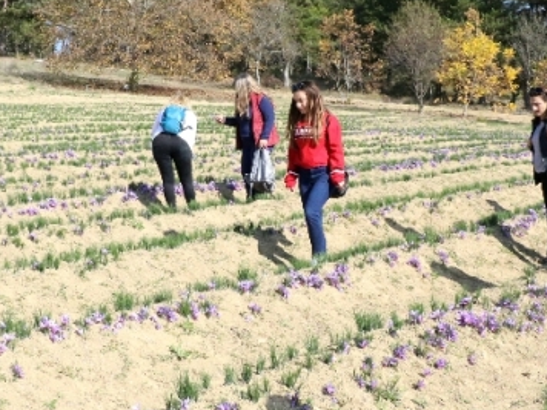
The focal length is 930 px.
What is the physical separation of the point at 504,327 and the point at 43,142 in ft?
53.5

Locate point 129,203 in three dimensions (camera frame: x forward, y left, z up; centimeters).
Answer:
(1405, 216, 2)

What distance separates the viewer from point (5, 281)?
30.6 feet

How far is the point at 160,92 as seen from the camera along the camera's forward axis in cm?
5311

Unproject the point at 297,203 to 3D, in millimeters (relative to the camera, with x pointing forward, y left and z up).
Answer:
(13891, -357, 22)

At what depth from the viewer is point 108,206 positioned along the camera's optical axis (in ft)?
45.2

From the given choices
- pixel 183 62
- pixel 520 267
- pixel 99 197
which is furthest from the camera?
pixel 183 62

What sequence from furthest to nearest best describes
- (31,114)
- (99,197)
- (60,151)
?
(31,114), (60,151), (99,197)

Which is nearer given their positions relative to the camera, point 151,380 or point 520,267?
point 151,380

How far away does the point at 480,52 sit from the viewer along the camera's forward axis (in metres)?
56.7

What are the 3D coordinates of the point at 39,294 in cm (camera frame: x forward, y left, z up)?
(917, 231, -88)

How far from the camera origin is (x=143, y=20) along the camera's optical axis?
49.6m

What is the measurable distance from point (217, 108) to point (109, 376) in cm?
3668

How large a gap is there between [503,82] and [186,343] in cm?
5370

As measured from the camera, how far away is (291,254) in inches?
449

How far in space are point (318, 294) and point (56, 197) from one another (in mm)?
6377

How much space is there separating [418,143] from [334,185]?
692 inches

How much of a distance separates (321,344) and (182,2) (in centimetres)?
4468

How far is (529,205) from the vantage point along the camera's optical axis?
1543 centimetres

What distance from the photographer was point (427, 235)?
489 inches

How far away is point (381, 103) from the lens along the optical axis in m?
63.1
